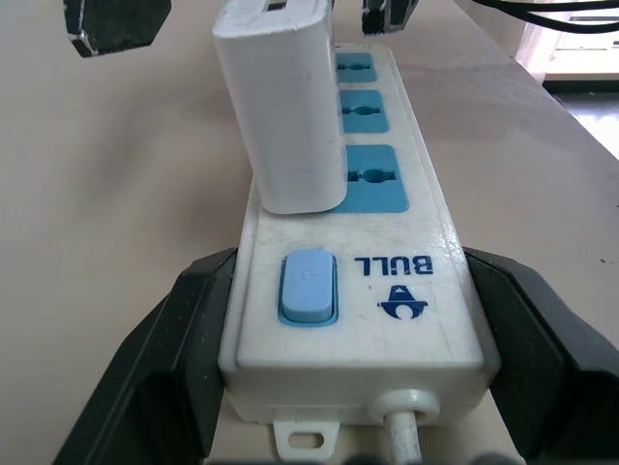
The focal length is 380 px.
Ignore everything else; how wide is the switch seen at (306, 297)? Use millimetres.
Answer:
Approximately 11 mm
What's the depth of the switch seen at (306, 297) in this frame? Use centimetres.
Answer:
Approximately 8.1 cm
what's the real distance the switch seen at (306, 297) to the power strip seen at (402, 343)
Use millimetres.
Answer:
Approximately 22 mm
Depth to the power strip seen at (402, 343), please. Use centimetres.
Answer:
Approximately 7.6 cm
